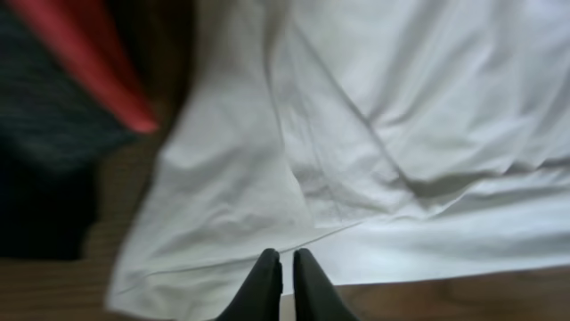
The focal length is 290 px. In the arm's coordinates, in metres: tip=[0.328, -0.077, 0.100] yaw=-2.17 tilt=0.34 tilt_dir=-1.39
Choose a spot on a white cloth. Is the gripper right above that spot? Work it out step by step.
White cloth: at (367, 147)
Spot straight below the gripper: (246, 177)
Offset right in the picture: about 0.088 m
Offset up in the picture: about 0.019 m
Picture right, in the arm's axes = (cos(yaw), sin(yaw)) = (cos(-2.17), sin(-2.17)) = (-0.564, -0.826)
Picture up, in the arm's axes = (-sin(yaw), cos(yaw)) = (0.826, -0.564)
Move = offset right * picture right + offset up * picture up = 0.088 * (-0.564, -0.826) + 0.019 * (0.826, -0.564) = (-0.034, -0.083) m
Target = tip + move = (0.328, -0.077) + (-0.034, -0.083) = (0.294, -0.160) m
Length of the move = sqrt((-0.034)^2 + (-0.083)^2) = 0.090 m
Lined up (within 0.02 m)? 0.090 >= 0.02, so no
